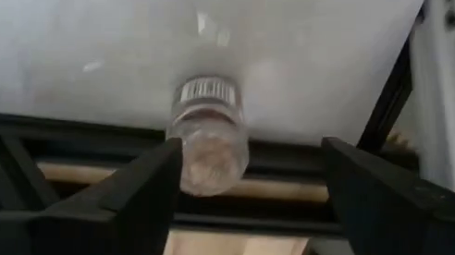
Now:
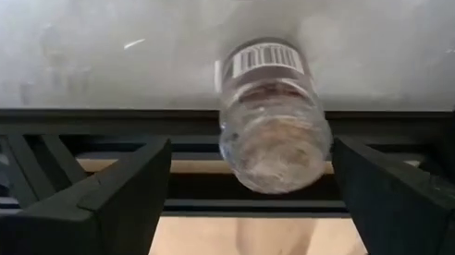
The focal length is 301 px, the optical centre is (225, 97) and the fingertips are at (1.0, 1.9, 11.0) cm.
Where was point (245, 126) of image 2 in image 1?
[185, 138]
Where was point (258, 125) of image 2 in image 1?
[194, 138]
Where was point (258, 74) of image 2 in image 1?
[200, 100]
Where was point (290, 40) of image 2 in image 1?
[233, 79]
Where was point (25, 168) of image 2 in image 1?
out of view
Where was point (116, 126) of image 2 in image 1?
[73, 135]
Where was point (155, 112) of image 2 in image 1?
[110, 126]
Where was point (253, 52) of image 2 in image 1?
[199, 83]
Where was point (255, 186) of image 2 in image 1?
[187, 188]
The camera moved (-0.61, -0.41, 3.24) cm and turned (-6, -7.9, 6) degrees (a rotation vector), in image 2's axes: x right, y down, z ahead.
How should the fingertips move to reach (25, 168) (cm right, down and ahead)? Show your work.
Same point in image 1: out of view, so can't triangulate
Depth by eye: about 14.3 cm
Right of the camera = (x - centre x) * depth / focal length = (25 - 225) * 14.3 / 301 = -9.5 cm
Down from the camera = (y - centre y) * depth / focal length = (168 - 97) * 14.3 / 301 = 3.4 cm
From the fingertips = (right, down, depth) - fingertips = (-9.5, 3.4, 14.3) - (1.0, 1.9, 11.0) = (-10.5, 1.5, 3.3) cm
Is that point where the fingertips would close? no
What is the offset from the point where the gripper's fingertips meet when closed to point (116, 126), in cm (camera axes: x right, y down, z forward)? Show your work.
Same point in image 1: (73, 135)
Lens distortion: small
Without the rotation = (73, 135) rotated by (6, 7.9, -6) degrees = (126, 115)
Parallax in y = 115 - 126 = -11 px
Pixels from centre = 115 - 97 = 18 px
Depth = (focal length * move down - pixels from centre * move ahead) / parallax = (301 * (-0.41) - 18 * 3.24) / (-11) = (-123.41 - 58.32) / (-11) = -181.73 / (-11) = 16.5 cm
Right of the camera = (x - centre x) * depth / focal length = (116 - 225) * 16.5 / 301 = -6.0 cm
Down from the camera = (y - centre y) * depth / focal length = (126 - 97) * 16.5 / 301 = 1.6 cm
From the fingertips = (right, down, depth) - fingertips = (-6.0, 1.6, 16.5) - (1.0, 1.9, 11.0) = (-7.0, -0.3, 5.5) cm
Is that point where the fingertips would close? no
